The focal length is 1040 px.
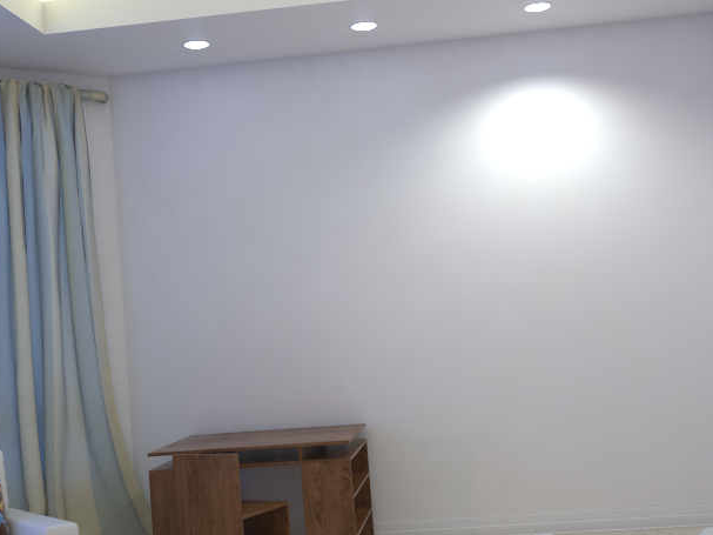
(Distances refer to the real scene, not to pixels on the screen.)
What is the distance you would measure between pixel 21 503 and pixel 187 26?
2361 millimetres

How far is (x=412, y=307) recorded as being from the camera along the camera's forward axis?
5.26 meters

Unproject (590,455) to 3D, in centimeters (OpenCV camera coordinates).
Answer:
(115, 93, 513)

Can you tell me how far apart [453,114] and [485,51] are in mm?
359

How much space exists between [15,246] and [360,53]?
197 centimetres

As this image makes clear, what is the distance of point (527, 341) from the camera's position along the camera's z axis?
17.0 feet

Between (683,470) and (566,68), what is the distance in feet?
6.78

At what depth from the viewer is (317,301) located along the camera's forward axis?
5313 millimetres

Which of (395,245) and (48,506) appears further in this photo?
(395,245)

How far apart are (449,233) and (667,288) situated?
1.11 meters

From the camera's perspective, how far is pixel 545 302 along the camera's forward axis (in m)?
5.19

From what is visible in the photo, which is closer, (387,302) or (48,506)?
(48,506)

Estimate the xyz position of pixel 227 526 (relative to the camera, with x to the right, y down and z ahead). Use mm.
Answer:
(-526, 1051, 4222)

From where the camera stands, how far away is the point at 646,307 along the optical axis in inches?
202

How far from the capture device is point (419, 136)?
5301 mm

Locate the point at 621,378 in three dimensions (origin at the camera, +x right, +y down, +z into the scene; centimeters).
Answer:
(131, 54, 513)

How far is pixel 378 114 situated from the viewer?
210 inches

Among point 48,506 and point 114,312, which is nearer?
point 48,506

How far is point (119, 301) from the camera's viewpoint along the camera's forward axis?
5413 millimetres

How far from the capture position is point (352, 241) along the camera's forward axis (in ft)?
17.4

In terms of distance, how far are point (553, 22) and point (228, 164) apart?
179cm
